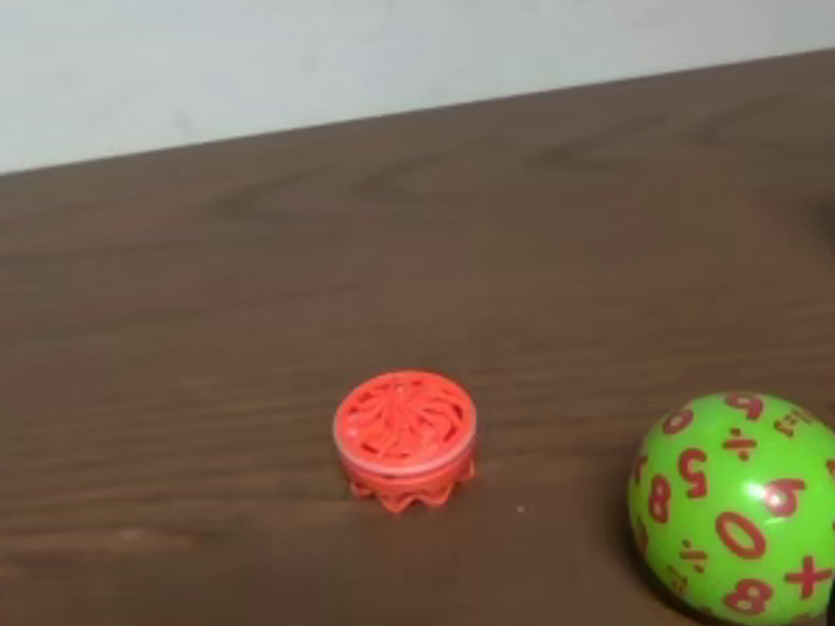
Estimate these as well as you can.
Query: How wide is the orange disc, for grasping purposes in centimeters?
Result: 4.9 cm.
